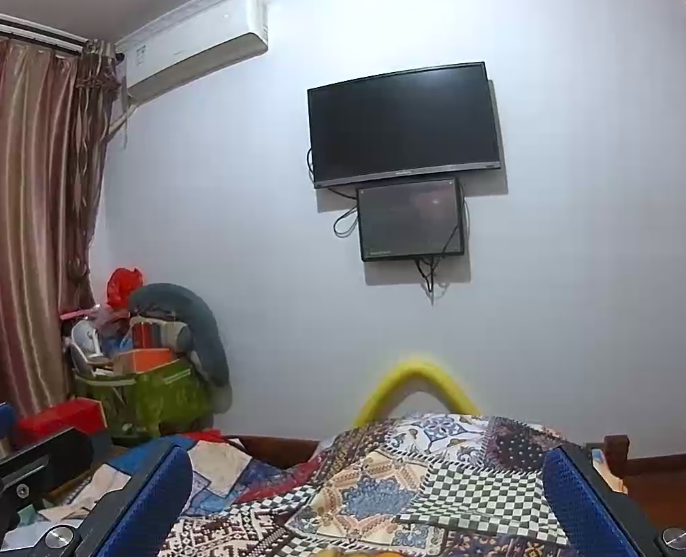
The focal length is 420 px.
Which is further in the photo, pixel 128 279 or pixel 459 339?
pixel 128 279

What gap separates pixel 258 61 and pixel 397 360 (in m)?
1.50

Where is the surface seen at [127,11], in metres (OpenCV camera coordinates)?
(-1.193, -1.524, 1.767)

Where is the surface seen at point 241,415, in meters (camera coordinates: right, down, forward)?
(-0.491, 0.647, 1.906)

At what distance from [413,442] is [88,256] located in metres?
2.06

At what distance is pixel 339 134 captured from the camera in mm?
1591

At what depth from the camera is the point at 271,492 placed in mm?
727

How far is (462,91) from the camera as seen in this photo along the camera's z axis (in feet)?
4.67

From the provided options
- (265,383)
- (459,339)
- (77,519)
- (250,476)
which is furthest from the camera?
(265,383)

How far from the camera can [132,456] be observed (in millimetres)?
1036

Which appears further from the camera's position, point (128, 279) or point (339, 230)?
point (128, 279)

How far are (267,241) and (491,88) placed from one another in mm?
1116

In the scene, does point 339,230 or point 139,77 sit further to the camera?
point 139,77

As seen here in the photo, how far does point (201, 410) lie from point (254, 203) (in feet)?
3.21

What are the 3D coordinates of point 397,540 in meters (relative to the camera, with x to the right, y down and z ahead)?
(0.074, 0.365, 0.507)

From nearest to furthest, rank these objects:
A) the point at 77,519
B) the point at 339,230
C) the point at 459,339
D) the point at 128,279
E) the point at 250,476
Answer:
the point at 77,519
the point at 250,476
the point at 459,339
the point at 339,230
the point at 128,279

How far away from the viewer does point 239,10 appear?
1.65 meters

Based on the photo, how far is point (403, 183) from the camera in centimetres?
152.7

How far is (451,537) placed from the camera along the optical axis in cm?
49.1

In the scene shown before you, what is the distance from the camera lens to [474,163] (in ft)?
4.71

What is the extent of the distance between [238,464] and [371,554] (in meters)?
0.77

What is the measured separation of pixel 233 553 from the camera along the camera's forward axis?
465 mm

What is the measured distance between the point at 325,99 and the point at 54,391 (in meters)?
1.74
